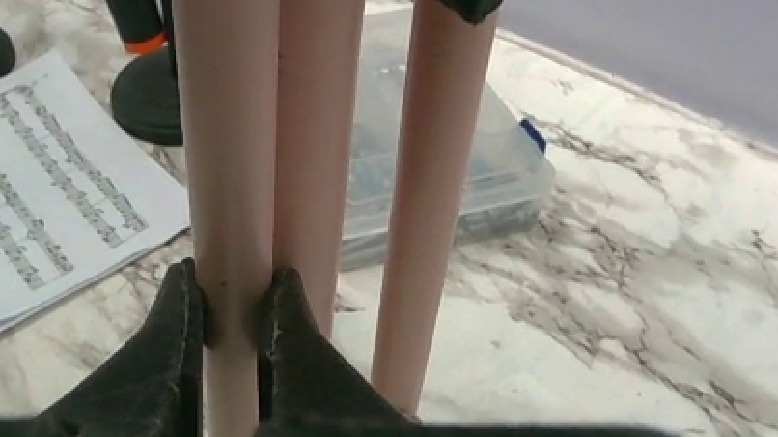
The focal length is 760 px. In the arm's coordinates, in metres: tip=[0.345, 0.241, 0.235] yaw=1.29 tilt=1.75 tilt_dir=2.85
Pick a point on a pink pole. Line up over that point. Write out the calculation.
Pink pole: at (450, 51)
Spot straight below the gripper: (248, 286)
Offset right in the picture ≈ 0.039 m
Offset up in the picture ≈ 0.017 m
Picture right, in the arm's axes = (cos(yaw), sin(yaw)) = (cos(1.29), sin(1.29)) = (0.277, 0.961)
Picture up, in the arm's axes = (-sin(yaw), cos(yaw)) = (-0.961, 0.277)
Move = offset right × picture right + offset up × picture up = 0.039 × (0.277, 0.961) + 0.017 × (-0.961, 0.277) = (-0.006, 0.042) m
Goal = tip + move = (0.345, 0.241) + (-0.006, 0.042) = (0.339, 0.283) m
Length of the move = √((-0.006)² + 0.042²) = 0.042 m
Lined up already (within 0.02 m)? 0.042 ≥ 0.02, so no
